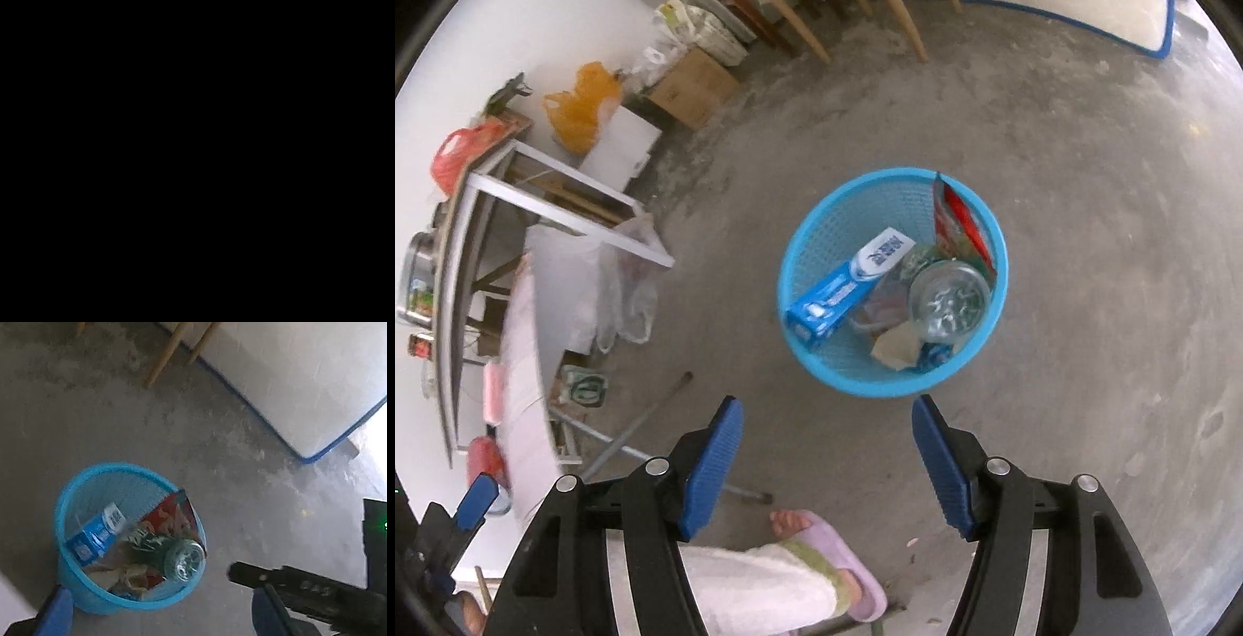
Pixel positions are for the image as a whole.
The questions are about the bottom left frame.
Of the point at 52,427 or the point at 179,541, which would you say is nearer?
the point at 179,541

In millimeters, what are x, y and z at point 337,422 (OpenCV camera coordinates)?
(566, -230, 1199)

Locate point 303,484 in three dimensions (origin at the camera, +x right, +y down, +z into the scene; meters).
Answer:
(0.431, 0.016, 1.243)

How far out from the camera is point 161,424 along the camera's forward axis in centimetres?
98.7

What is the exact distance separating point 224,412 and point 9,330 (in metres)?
0.823

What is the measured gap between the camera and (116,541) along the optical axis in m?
0.507

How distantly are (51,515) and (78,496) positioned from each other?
18.6cm

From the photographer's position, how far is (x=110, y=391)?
37.49 inches

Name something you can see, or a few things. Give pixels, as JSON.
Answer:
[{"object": "blue mesh trash basket", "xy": [73, 579]}]

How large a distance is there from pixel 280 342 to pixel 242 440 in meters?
0.413

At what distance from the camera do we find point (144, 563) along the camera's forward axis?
476 mm

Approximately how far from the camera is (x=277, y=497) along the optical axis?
1096mm

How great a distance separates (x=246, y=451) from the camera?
3.756 ft

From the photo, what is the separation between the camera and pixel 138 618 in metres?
0.614

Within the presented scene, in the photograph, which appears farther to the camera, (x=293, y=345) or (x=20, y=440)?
(x=293, y=345)

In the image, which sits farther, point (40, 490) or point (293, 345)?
point (293, 345)

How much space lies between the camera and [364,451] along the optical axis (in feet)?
6.316

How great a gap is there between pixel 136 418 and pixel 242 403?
0.550 m
